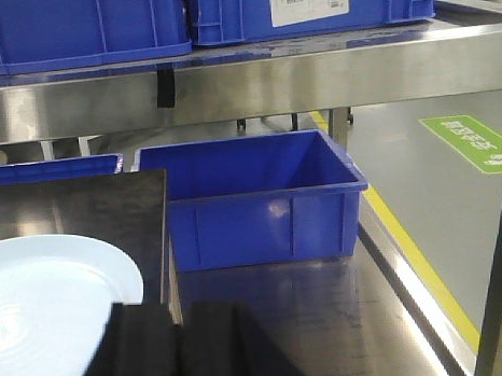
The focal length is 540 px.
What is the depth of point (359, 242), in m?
1.175
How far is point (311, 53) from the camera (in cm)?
52.2
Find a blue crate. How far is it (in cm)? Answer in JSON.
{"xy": [263, 199], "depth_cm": 106.5}
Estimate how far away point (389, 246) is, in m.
1.106
